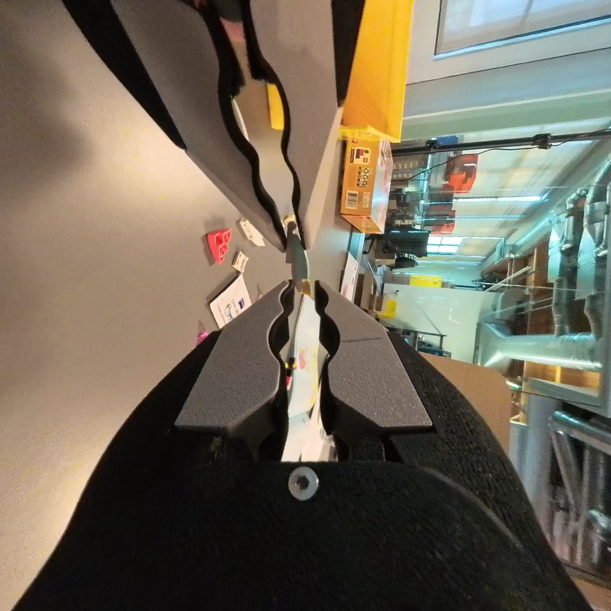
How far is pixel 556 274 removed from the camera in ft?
11.907

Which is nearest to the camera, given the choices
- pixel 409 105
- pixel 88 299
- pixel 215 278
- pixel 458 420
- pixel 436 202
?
pixel 458 420

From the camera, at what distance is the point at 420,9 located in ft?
7.481

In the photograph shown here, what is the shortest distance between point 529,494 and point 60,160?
4776 millimetres

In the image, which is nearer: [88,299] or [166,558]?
[166,558]

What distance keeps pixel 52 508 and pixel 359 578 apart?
0.595 feet

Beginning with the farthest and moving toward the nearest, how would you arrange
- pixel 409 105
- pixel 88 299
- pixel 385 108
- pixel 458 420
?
1. pixel 409 105
2. pixel 385 108
3. pixel 88 299
4. pixel 458 420

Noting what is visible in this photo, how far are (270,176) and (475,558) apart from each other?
306mm

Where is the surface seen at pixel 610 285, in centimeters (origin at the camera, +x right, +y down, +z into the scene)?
(265.1, -17.0, 222.6)

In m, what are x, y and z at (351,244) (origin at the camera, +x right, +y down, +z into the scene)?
(0.114, -0.152, 0.639)

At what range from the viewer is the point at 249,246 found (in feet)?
0.860

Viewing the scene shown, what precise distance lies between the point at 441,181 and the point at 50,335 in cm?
409.9

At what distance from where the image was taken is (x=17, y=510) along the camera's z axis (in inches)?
4.77

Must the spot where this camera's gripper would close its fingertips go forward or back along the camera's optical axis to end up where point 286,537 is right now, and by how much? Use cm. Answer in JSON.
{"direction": "back", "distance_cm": 11.0}

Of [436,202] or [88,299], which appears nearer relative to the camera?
[88,299]

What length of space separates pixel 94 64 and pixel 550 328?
19.540 feet

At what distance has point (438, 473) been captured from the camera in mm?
55

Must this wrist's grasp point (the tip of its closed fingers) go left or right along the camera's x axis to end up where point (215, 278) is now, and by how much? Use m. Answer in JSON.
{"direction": "left", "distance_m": 0.077}

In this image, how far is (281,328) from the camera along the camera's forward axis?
0.342ft

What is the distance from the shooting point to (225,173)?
107mm

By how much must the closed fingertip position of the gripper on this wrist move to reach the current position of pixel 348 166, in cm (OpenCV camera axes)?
(8.2, -24.8, 33.0)

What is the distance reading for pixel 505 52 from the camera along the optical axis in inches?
98.13

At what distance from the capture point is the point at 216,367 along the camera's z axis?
3.18 inches

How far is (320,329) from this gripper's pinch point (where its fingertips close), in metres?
0.051

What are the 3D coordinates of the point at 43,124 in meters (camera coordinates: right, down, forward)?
(-0.115, -0.080, 0.113)

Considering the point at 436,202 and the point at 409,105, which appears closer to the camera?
the point at 409,105

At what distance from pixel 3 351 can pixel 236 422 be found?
0.122m
